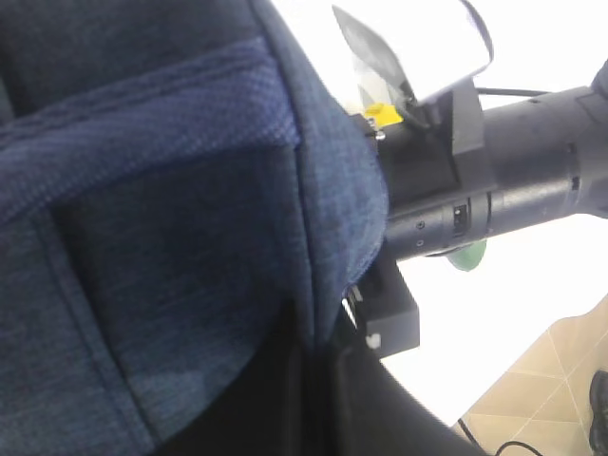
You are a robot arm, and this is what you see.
Find the distance between the point at (547,289) and the camera.
Options: 0.42 meters | 0.21 meters
0.42 meters
Which has the lower depth value, the point at (358,106) or the point at (248,376)?
Options: the point at (358,106) | the point at (248,376)
the point at (248,376)
How far does the camera sit from the point at (434,275)?
Options: 0.56 meters | 0.36 meters
0.36 meters
Estimate how far from the lens the point at (451,391) is.
Options: 1.12 meters | 1.94 meters | 0.37 meters | 0.64 meters
0.37 meters
What's nearer the camera in this picture, the point at (244,394) or the point at (508,301)?
Options: the point at (244,394) | the point at (508,301)
the point at (244,394)
how far away is the point at (434,275) from the point at (547,289)
Options: 0.13 meters | 0.08 meters | 0.03 meters | 0.04 meters
0.13 meters
how far is it the point at (248,376) to the point at (358,106)
Options: 0.03 meters | 0.25 meters | 0.13 meters | 0.06 meters
0.25 meters
What's the 3D distance the point at (244,394) to the point at (508,301)?
Options: 0.37 meters | 0.21 meters | 0.11 meters
0.37 meters
